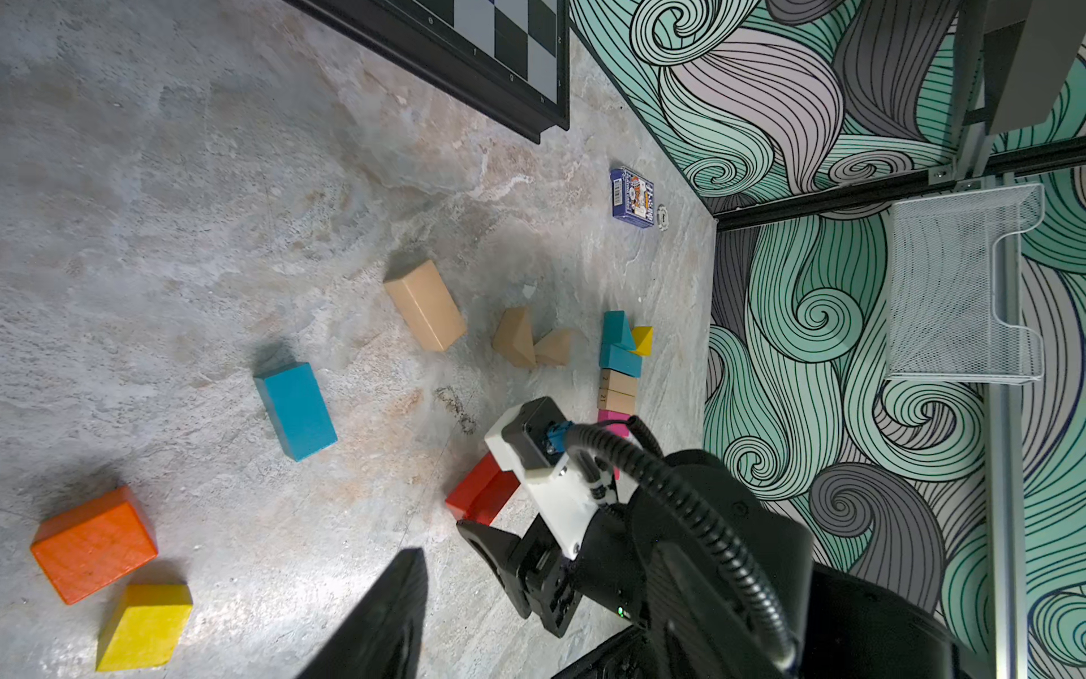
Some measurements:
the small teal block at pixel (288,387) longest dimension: 0.05 meters
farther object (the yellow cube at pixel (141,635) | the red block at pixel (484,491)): the red block
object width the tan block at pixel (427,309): 0.04 meters
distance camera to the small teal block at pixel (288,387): 0.22 meters
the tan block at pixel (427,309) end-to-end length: 0.06 meters
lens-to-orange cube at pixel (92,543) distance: 0.16 meters
